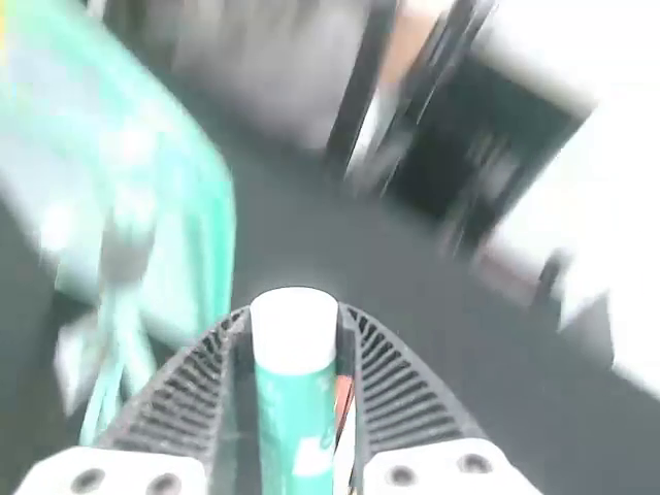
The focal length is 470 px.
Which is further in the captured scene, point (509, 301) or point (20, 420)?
point (509, 301)

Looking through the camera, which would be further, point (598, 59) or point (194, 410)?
point (598, 59)

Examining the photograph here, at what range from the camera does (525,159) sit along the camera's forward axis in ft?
4.221

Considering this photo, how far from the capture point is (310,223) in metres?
0.439

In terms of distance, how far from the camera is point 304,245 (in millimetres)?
415

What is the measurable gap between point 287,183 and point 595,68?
1.354m

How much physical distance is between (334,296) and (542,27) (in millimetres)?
1409

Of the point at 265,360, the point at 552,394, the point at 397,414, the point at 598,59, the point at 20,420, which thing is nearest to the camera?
the point at 397,414

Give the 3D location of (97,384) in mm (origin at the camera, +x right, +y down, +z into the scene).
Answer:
(-135, 85, 280)

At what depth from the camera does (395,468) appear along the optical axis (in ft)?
0.248

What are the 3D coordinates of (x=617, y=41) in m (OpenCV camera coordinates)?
(0.847, -0.576, 1.352)

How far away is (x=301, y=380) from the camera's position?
4.59 inches

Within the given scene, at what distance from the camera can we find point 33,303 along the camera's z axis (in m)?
0.300

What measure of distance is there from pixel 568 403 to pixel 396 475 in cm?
37.8

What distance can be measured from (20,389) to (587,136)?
1.647m

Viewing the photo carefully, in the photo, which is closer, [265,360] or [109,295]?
[265,360]

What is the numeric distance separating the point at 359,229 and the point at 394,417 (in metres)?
0.372

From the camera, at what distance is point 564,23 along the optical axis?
1.396m

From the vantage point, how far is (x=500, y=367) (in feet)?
1.283

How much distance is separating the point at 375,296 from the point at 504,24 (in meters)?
1.346

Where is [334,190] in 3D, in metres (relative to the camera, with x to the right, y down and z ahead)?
(0.011, -0.053, 0.487)

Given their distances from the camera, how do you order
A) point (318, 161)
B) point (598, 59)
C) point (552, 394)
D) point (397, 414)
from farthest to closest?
point (598, 59)
point (318, 161)
point (552, 394)
point (397, 414)

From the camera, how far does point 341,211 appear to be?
46.6cm
